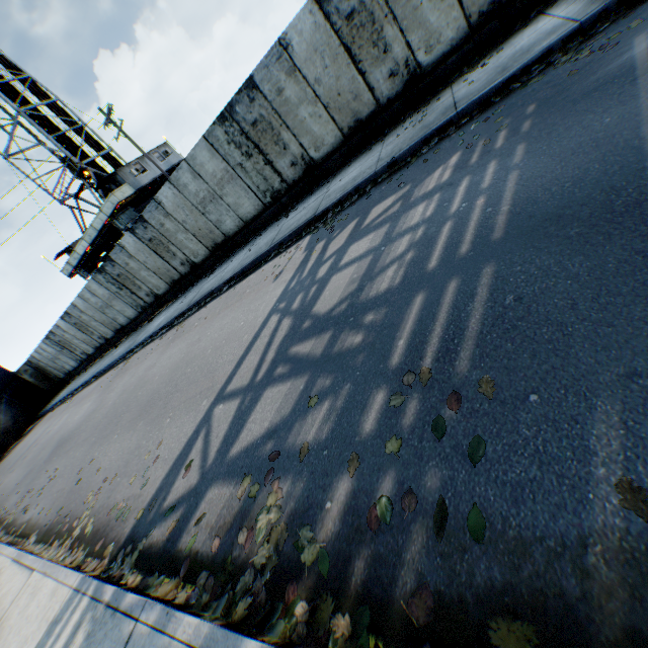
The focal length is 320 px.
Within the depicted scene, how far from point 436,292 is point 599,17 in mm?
5487

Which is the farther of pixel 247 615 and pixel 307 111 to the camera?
pixel 307 111

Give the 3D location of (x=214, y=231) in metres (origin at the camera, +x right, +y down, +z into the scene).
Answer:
(-4.41, -3.72, 13.01)

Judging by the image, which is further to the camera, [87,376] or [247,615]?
[87,376]

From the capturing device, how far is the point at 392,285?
3898mm

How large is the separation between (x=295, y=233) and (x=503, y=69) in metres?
5.41

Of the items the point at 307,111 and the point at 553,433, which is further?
the point at 307,111

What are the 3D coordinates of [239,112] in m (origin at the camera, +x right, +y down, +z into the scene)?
(-2.54, -6.33, 9.72)

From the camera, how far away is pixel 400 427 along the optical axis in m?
2.45

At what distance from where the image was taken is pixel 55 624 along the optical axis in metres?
3.45

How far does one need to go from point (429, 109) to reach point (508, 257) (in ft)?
21.3

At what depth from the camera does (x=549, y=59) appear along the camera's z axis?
5270 millimetres

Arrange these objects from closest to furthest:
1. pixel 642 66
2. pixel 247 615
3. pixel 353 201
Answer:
pixel 247 615 → pixel 642 66 → pixel 353 201

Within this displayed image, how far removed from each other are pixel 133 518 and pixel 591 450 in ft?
16.7

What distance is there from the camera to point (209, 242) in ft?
44.2

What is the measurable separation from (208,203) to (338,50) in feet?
21.7

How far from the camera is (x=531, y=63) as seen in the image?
17.7 feet

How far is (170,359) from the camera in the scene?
9055 mm

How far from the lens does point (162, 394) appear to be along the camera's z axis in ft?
24.0

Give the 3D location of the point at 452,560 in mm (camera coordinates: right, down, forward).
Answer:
(668, 1233, 1690)

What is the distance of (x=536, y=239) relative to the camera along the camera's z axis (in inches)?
111

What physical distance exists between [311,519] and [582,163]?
3991 millimetres

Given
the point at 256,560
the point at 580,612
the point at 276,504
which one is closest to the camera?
the point at 580,612
